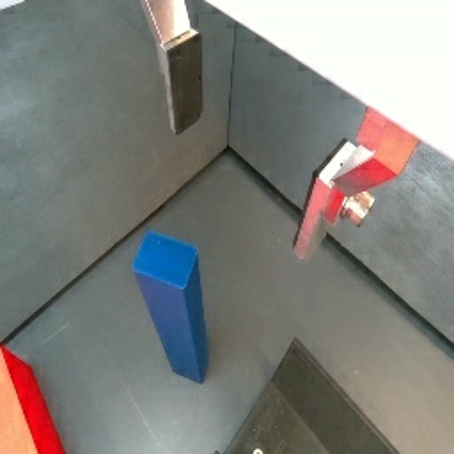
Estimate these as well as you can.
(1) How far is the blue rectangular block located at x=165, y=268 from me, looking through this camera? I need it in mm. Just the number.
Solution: 151
